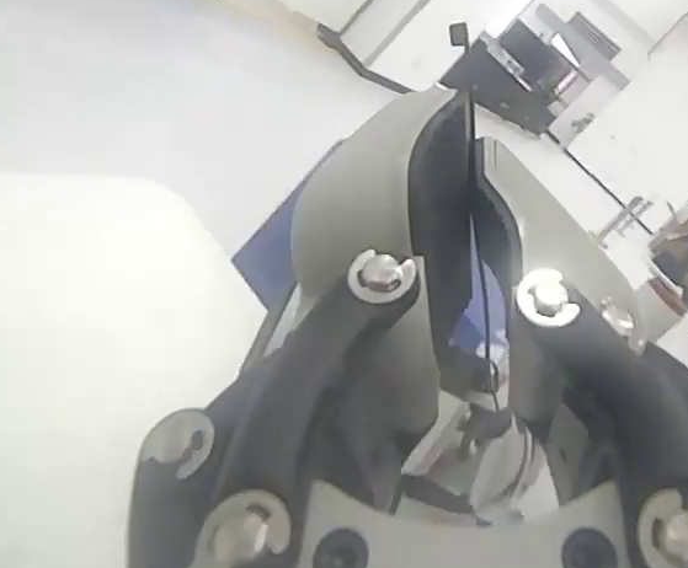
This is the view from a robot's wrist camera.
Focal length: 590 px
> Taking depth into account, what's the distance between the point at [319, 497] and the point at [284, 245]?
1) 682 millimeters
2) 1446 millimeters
1
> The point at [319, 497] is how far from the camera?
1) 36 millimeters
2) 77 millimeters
2
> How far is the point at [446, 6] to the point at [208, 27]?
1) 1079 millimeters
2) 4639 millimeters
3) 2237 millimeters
3
